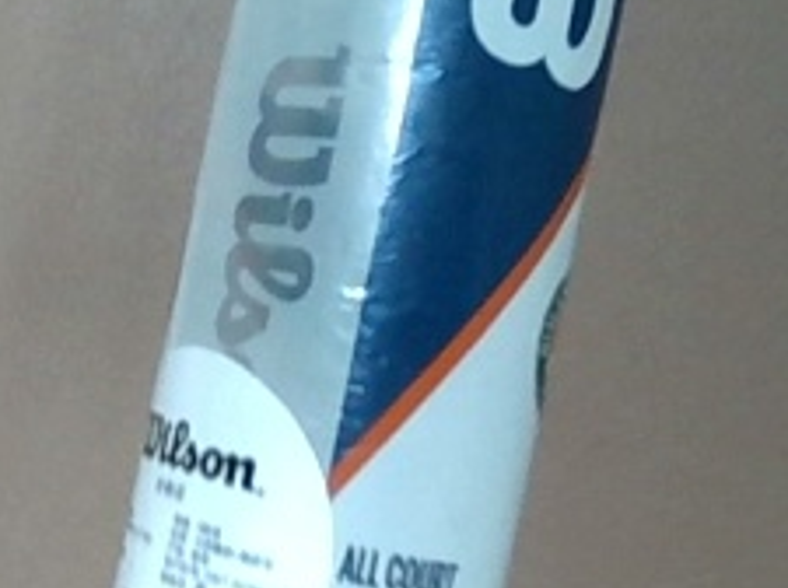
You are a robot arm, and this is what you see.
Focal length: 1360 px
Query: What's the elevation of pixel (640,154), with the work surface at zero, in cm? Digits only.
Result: 0.0
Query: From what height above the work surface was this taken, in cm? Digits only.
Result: 30.6
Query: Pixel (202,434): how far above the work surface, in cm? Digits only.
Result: 6.4
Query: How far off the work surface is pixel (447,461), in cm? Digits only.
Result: 6.8
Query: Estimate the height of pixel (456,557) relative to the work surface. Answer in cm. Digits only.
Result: 6.5
